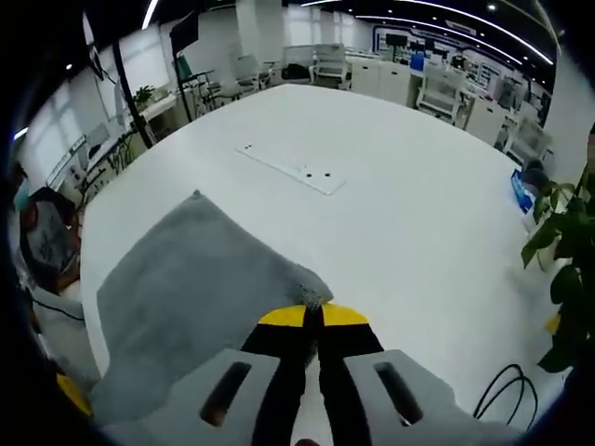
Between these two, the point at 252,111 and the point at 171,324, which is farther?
the point at 252,111

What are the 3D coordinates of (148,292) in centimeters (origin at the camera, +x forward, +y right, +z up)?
(19.8, -22.7, -10.6)

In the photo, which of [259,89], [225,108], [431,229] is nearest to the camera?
[431,229]

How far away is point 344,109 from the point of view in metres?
0.597

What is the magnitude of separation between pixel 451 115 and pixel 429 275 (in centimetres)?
228.7

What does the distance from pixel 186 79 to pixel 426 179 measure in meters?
2.005

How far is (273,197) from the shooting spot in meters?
0.336

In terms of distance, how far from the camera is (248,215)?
0.314m

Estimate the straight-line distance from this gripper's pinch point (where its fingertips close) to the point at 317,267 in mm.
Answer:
121

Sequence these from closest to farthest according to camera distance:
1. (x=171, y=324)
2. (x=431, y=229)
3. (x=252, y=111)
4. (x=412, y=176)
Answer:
1. (x=171, y=324)
2. (x=431, y=229)
3. (x=412, y=176)
4. (x=252, y=111)

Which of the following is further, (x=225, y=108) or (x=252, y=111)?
(x=225, y=108)

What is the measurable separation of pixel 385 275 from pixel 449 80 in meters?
2.500

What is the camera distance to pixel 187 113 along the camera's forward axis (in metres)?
1.577

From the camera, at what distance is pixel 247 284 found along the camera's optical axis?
21.6 cm

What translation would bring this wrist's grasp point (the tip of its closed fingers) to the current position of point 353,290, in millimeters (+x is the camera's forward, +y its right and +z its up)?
(97, 45, -33)

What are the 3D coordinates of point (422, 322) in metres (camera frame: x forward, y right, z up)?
(0.185, 0.140, -0.128)

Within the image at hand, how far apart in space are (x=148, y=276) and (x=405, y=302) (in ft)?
1.194

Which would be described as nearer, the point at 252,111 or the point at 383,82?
the point at 252,111

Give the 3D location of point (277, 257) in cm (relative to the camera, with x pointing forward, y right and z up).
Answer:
(24.2, -3.7, -5.0)

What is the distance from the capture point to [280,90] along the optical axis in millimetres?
855

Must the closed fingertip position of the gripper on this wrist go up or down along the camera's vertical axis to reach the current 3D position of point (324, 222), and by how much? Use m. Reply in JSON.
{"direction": "up", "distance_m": 0.049}

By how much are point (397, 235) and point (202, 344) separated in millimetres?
293

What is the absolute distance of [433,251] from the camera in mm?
244

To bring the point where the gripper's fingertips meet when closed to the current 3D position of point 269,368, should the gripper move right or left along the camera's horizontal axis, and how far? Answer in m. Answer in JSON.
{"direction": "left", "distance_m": 0.025}

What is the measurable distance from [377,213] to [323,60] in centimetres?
289.1

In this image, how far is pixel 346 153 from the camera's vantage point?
0.409m

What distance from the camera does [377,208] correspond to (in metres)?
0.303
